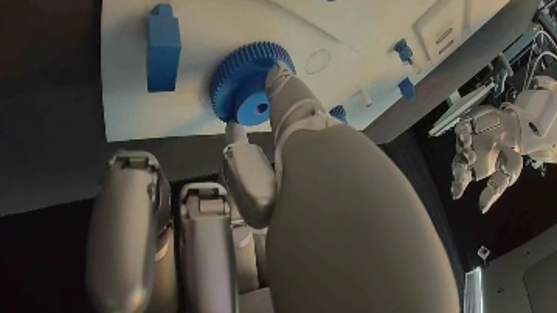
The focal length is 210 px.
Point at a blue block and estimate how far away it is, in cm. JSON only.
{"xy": [163, 41], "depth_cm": 6.3}
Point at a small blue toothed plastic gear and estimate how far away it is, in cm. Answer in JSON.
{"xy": [238, 85], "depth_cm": 12.4}
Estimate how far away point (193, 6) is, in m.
0.079
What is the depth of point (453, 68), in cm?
33.6
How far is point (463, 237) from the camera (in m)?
2.149
